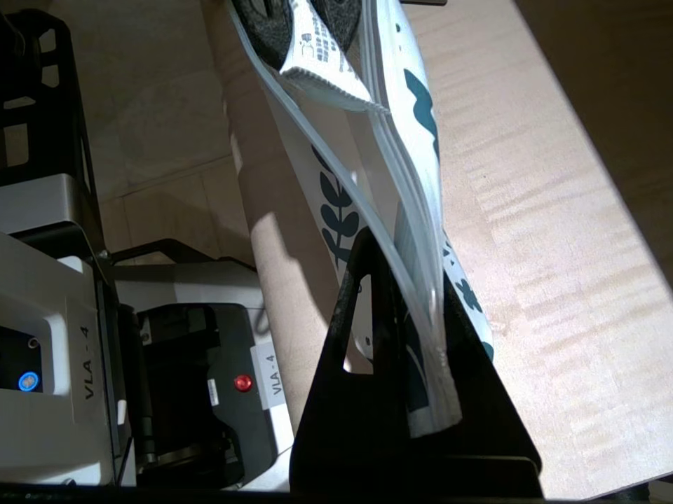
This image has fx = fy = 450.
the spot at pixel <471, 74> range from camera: 0.284 m
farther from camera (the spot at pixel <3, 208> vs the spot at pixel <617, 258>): the spot at pixel <3, 208>
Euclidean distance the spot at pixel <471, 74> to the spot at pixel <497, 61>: 0.020 m
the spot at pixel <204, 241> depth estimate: 1.095 m
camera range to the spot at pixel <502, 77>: 0.282 m
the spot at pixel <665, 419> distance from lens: 0.208 m
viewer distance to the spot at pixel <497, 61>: 0.287 m
